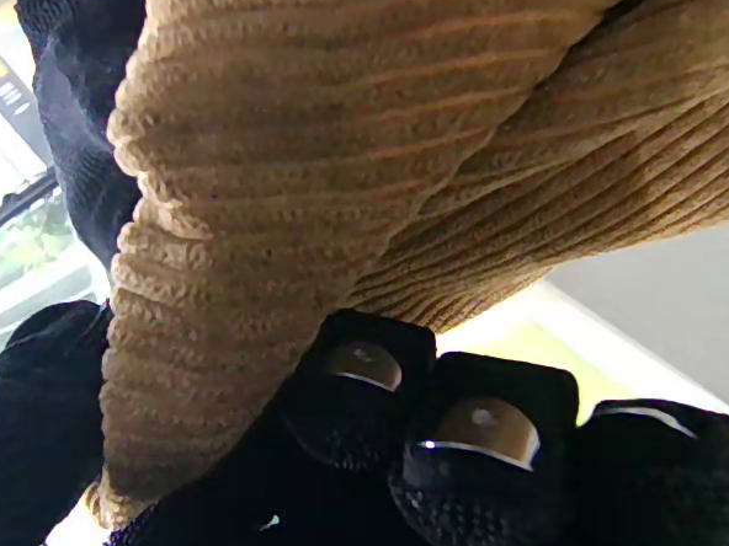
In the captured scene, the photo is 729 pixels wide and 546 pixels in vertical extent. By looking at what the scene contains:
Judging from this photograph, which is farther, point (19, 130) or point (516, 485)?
point (19, 130)

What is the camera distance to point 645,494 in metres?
0.095

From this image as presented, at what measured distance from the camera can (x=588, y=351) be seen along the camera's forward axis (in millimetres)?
624

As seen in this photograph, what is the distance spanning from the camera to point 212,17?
3.43 inches

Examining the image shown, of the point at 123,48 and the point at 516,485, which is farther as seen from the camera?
the point at 123,48

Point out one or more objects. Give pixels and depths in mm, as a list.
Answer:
- ribbed fabric [456,73]: 95 mm

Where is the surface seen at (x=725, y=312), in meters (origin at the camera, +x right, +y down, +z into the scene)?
(0.233, 0.026, 0.469)

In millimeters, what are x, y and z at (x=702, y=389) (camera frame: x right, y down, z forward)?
(261, 91, 561)

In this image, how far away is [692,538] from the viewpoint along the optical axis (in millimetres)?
95

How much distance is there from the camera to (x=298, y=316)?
0.104m

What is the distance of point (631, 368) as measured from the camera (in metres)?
0.599

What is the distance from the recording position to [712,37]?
9.0 centimetres

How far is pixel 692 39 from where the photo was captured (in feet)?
0.297

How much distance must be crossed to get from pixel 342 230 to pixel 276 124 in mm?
19

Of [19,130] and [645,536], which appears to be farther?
[19,130]

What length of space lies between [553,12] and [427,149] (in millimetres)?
24

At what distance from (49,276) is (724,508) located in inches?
39.41
